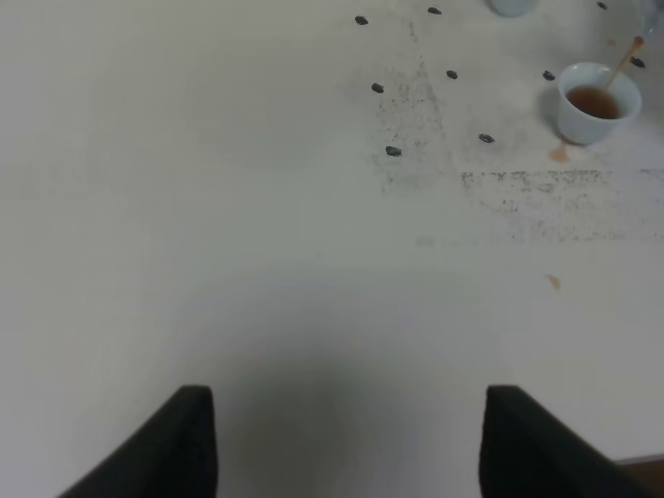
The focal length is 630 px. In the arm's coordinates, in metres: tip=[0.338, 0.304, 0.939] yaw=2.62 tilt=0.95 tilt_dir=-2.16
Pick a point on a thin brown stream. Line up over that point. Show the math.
Thin brown stream: pixel (625, 61)
Going straight down, the gripper lands: below the picture
Error right in the picture: about 0.219 m
Error up in the picture: about 0.308 m
Picture right, in the arm's axes = (cos(yaw), sin(yaw)) = (cos(2.62), sin(2.62)) = (-0.867, 0.498)
Picture up, in the arm's axes = (-sin(yaw), cos(yaw)) = (-0.498, -0.867)
Move = error right * picture right + error up * picture up = 0.219 * (-0.867, 0.498) + 0.308 * (-0.498, -0.867) = (-0.343, -0.158) m
Goal = tip + move = (0.338, 0.304) + (-0.343, -0.158) = (-0.005, 0.146) m
Distance to move = sqrt((-0.343)^2 + (-0.158)^2) = 0.378 m
Lined up before the move (within 0.02 m)? 0.378 >= 0.02, so no
